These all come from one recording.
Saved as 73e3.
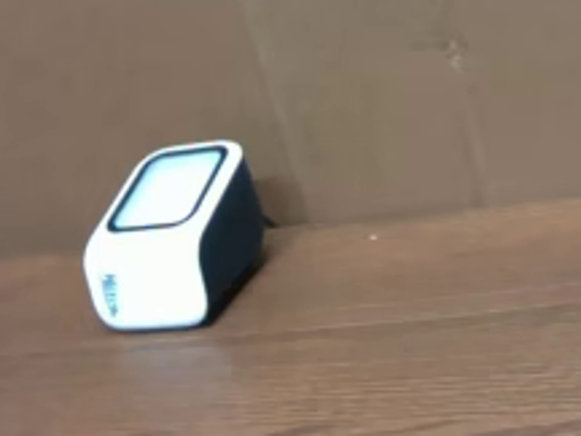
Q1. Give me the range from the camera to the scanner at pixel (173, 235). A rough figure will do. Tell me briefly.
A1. About 59 cm.

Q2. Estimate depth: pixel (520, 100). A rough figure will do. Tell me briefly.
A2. 60 cm or so.

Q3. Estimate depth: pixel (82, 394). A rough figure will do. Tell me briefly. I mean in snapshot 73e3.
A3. Depth: 57 cm.

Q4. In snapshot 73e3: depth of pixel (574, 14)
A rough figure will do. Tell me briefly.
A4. Roughly 56 cm.

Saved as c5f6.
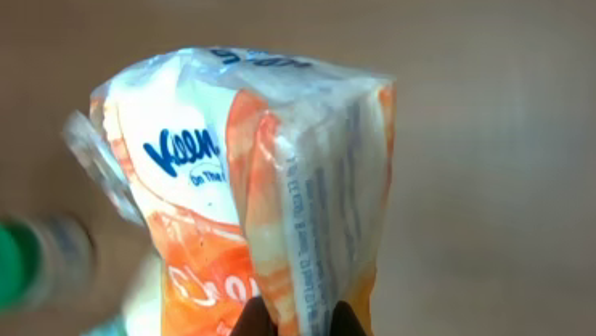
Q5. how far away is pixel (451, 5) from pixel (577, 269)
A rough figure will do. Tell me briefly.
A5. Best guess: 21 cm.

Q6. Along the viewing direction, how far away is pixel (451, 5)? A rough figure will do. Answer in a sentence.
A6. I'd say 39 cm.

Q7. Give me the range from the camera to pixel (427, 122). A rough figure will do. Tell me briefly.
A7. Around 39 cm.

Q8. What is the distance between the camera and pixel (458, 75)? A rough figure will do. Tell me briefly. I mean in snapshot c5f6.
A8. About 38 cm.

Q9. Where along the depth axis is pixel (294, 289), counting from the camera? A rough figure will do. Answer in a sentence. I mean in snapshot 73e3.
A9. It's 61 cm away.

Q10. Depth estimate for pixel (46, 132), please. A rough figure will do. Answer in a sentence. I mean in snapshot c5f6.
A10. The depth is 49 cm.

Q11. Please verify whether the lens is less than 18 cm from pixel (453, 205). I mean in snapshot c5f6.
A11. No

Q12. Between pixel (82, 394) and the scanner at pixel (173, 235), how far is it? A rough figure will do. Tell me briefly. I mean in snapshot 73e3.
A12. approx 11 cm

